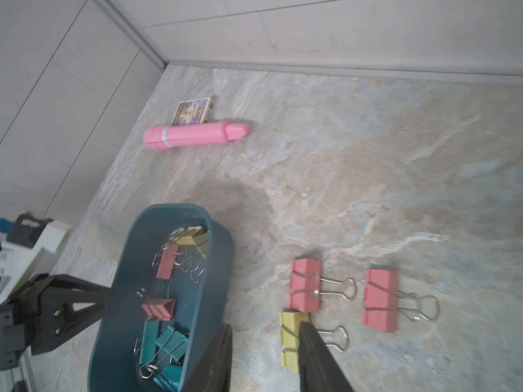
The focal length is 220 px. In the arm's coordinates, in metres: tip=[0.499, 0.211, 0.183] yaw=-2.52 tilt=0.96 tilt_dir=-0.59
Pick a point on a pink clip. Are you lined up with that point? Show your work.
Pink clip: at (166, 266)
Spot straight below the gripper: (335, 319)
Error right in the picture ≈ -0.243 m
Error up in the picture ≈ 0.066 m
Picture right, in the arm's axes = (cos(yaw), sin(yaw)) = (cos(-2.52), sin(-2.52)) = (-0.813, -0.582)
Picture up, in the arm's axes = (-sin(yaw), cos(yaw)) = (0.582, -0.813)
Move = error right × picture right + error up × picture up = -0.243 × (-0.813, -0.582) + 0.066 × (0.582, -0.813) = (0.236, 0.088) m
Goal = tip + move = (0.499, 0.211) + (0.236, 0.088) = (0.735, 0.299) m
Distance to move = √(0.236² + 0.088²) = 0.252 m
Lined up (within 0.02 m)? 0.252 ≥ 0.02, so no
